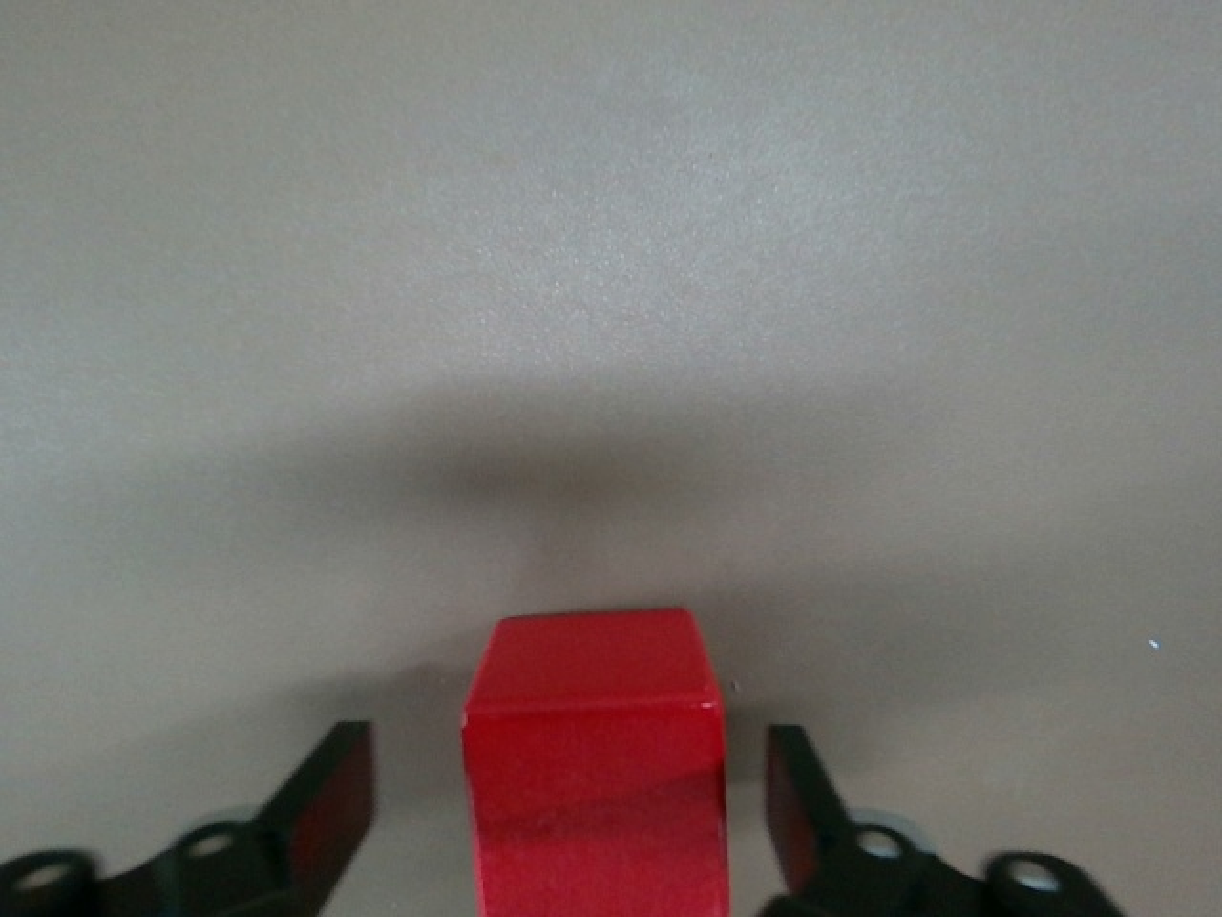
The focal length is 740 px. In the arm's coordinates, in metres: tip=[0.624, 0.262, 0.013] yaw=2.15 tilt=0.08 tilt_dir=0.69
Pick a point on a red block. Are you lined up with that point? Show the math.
Red block: at (596, 755)
Where the gripper would land: (570, 746)
Offset right in the picture ≈ 0.007 m
Offset up in the picture ≈ 0.017 m
Picture right, in the arm's axes = (cos(yaw), sin(yaw)) = (cos(2.15), sin(2.15)) = (-0.547, 0.837)
Picture up, in the arm's axes = (-sin(yaw), cos(yaw)) = (-0.837, -0.547)
Move = offset right × picture right + offset up × picture up = 0.007 × (-0.547, 0.837) + 0.017 × (-0.837, -0.547) = (-0.018, -0.003) m
Target = tip + move = (0.624, 0.262) + (-0.018, -0.003) = (0.606, 0.259) m
Distance to move = √((-0.018)² + (-0.003)²) = 0.018 m
Lined up (within 0.02 m)? 0.018 < 0.02, so yes
